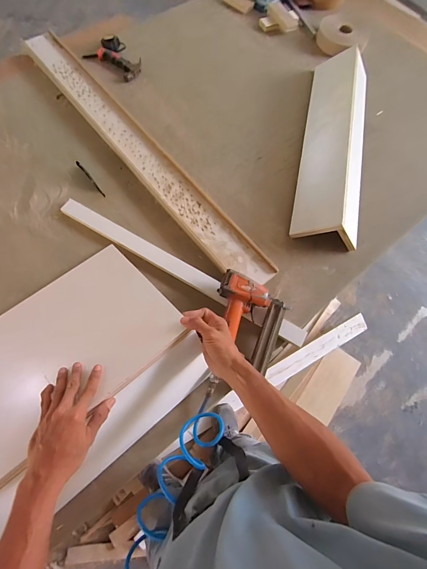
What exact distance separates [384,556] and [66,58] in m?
1.412

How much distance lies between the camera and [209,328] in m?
0.507

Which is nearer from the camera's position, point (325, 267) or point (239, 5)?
point (325, 267)

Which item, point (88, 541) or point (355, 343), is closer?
point (88, 541)

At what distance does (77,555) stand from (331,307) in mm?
1563

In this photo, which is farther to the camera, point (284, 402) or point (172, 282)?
point (172, 282)

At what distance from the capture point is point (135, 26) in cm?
111.5

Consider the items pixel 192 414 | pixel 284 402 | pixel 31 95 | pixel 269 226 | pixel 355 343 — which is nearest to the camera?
pixel 284 402

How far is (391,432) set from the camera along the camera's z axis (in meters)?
1.423

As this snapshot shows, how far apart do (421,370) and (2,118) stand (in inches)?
81.90

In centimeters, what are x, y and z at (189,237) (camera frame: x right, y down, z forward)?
(-6.5, -12.7, 79.4)

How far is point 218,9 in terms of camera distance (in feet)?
3.761

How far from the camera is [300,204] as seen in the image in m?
0.820

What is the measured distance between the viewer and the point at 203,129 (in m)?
0.953

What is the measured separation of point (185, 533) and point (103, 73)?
49.61 inches

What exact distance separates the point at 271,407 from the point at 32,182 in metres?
0.858

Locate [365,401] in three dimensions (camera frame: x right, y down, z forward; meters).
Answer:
(0.750, 0.580, 1.444)

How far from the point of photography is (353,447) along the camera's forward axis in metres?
1.373

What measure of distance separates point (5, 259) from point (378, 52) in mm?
1408

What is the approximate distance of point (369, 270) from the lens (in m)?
1.638

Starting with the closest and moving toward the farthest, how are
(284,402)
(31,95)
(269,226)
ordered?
(284,402) → (269,226) → (31,95)

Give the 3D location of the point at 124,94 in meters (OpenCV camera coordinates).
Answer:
(-0.296, -0.632, 0.972)

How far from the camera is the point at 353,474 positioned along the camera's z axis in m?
0.372
